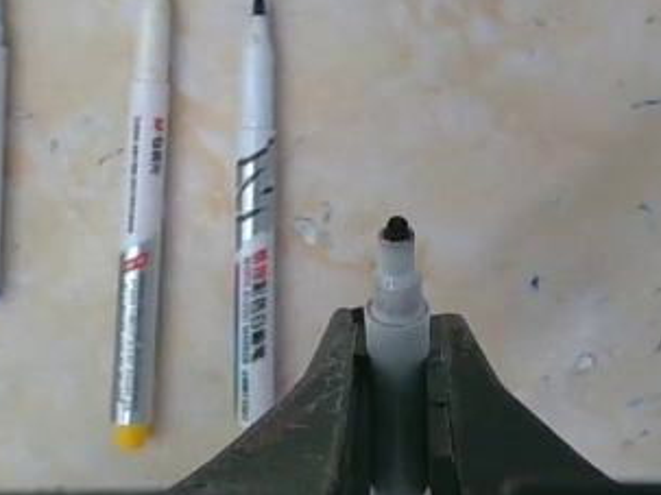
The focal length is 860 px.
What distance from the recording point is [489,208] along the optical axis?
0.23 m

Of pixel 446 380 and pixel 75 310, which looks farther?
pixel 75 310

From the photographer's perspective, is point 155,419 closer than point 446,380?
No

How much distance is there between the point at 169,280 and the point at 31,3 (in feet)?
0.28

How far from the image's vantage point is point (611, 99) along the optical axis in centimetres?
21.9

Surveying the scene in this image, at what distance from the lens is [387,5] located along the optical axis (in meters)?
0.23

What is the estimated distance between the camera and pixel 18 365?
256 millimetres

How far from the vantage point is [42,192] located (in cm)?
24.7

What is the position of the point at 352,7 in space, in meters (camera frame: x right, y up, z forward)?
(0.006, 0.064, 0.226)

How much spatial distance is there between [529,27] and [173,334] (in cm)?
12.9

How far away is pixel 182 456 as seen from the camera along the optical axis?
25.1 centimetres

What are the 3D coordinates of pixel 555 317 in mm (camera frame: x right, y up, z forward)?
(61, -19, 229)

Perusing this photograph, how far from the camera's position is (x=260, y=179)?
228 mm

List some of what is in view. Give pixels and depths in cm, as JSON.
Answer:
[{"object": "bare pen", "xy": [393, 278], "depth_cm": 12.5}]

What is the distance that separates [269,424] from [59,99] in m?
0.17

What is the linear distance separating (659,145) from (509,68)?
4.5 centimetres

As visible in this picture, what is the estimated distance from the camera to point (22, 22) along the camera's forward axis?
0.793 feet

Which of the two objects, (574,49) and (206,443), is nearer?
(574,49)
